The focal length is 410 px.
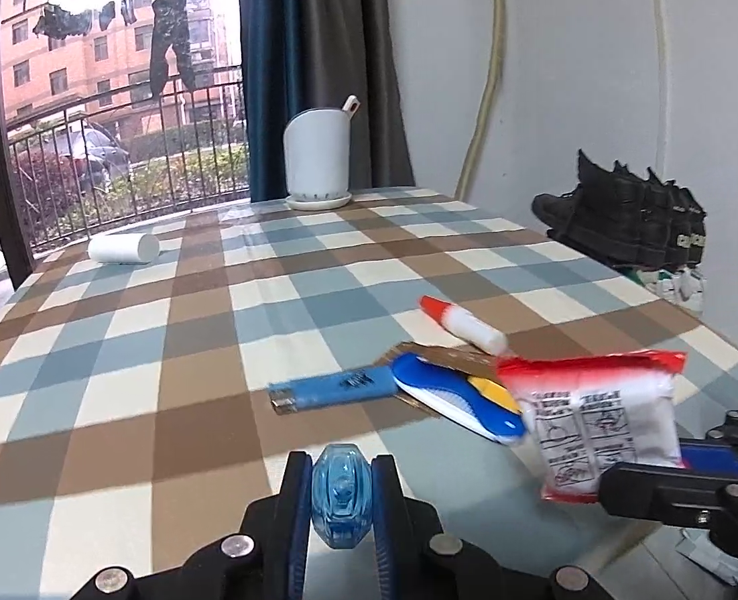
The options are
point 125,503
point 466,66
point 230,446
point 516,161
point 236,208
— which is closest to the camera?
point 125,503

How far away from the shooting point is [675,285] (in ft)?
2.360

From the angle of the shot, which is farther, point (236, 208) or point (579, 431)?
point (236, 208)

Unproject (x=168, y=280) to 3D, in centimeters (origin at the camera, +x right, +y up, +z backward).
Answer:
(-23.0, 2.9, -43.9)

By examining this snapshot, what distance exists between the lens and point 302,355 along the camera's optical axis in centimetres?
29.2

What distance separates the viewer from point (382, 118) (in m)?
1.197

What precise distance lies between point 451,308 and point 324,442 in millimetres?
153

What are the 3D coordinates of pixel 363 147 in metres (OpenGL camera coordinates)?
(-0.010, 0.450, -1.163)

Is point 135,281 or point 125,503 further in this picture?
point 135,281

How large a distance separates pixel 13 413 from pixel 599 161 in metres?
1.455

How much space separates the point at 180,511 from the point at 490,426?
0.167 meters

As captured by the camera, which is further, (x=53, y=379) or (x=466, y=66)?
(x=466, y=66)

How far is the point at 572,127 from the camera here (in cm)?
118.8

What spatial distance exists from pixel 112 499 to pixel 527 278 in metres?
0.419

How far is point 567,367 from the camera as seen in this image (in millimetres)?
109

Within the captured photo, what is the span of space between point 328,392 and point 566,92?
4.569ft

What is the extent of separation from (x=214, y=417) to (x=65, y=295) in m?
0.363

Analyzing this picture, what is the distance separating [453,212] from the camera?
2.258 feet

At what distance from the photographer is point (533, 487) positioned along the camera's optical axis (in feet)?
0.587

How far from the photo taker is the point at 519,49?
4.169 feet

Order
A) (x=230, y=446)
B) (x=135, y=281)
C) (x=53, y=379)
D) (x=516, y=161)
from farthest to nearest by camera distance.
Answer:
(x=516, y=161) > (x=135, y=281) > (x=53, y=379) > (x=230, y=446)

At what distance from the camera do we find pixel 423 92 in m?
1.313

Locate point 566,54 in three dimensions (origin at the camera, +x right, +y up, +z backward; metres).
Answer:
(0.665, 0.849, -1.096)
